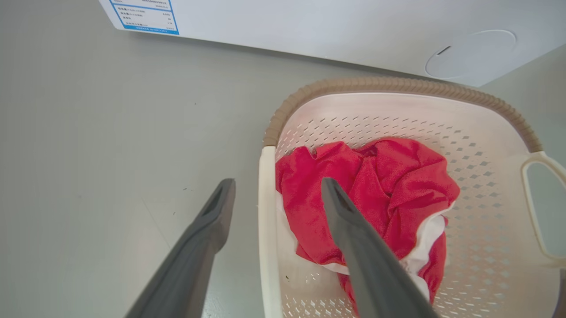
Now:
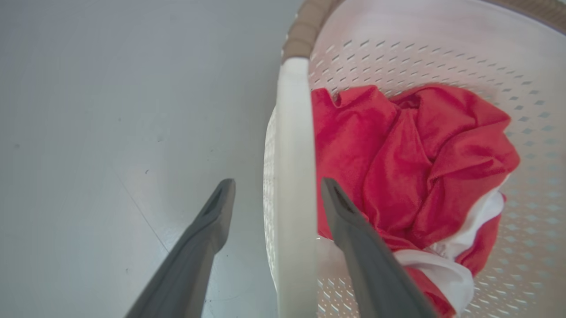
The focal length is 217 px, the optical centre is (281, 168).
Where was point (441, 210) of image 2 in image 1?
[396, 231]
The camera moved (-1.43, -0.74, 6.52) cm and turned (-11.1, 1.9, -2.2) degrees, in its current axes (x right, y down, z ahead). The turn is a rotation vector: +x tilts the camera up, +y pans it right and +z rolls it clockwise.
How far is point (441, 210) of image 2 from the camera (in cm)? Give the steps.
In image 1: (396, 231)
Lens distortion: small
Corrected for the turn = (396, 231) rotated by (11.1, -1.9, 2.2) degrees = (381, 191)
Disparity in x = 381 − 441 = -60 px
Pixels from centre = 381 − 281 = 100 px
Depth = (focal length × move right − pixels from centre × move ahead) / disparity = (217 × (-1.43) − 100 × 6.52) / (-60) = (-310.31 − 652) / (-60) = -962.31 / (-60) = 16.0 cm
